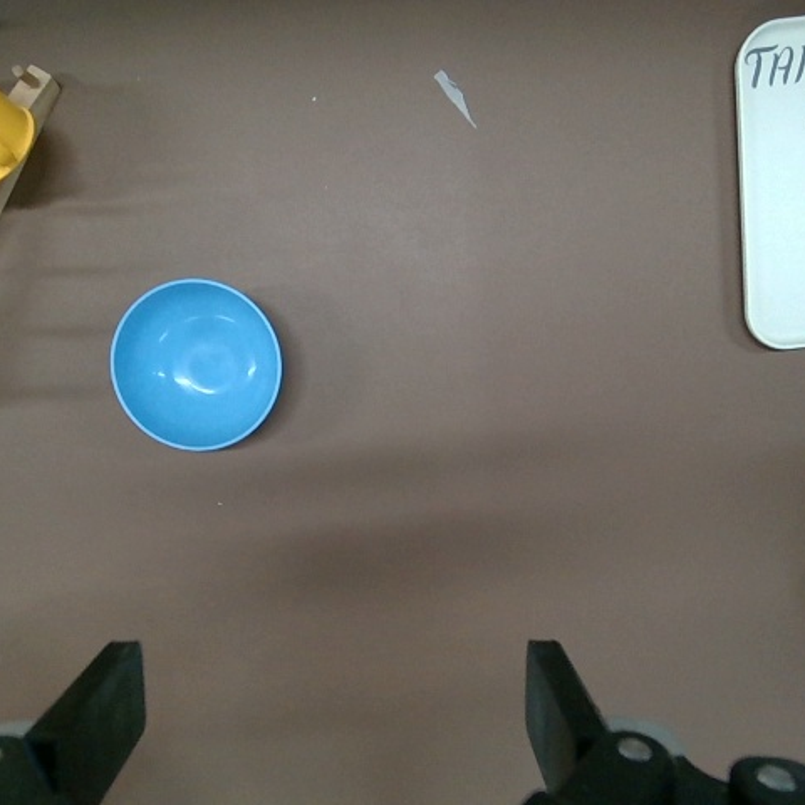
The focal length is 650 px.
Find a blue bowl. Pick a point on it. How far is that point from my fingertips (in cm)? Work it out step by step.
Where the fingertips would meet: at (337, 655), depth ~ 16.4 cm
Blue bowl: at (195, 351), depth ~ 54.0 cm
Ahead = object depth - fingertip depth = 54.0 - 16.4 = 37.6 cm
Right of the fingertips ~ -14.1 cm
Down from the fingertips ~ -11.1 cm
Distance = sqrt(ahead**2 + right**2 + down**2) = sqrt(37.6**2 + (-14.1)**2 + (-11.1)**2) = 41.7 cm
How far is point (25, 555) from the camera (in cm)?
57.5
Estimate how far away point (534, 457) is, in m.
0.564
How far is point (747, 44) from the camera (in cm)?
52.2
